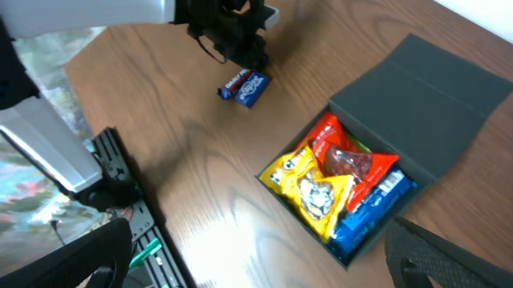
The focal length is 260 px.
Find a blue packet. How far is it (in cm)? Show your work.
Location: (357, 224)
Edge pixels: (332, 250), (404, 175)
Span in the image = √((404 − 332)² + (250 − 175)²) = 104 px
Physical span ≈ 16.3 cm
Depth = focal length × physical span ÷ span in the image = 260 × 16.3 ÷ 104 = 40.8 cm
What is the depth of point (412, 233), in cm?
7.7
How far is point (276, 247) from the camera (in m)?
0.478
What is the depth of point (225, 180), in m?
0.548
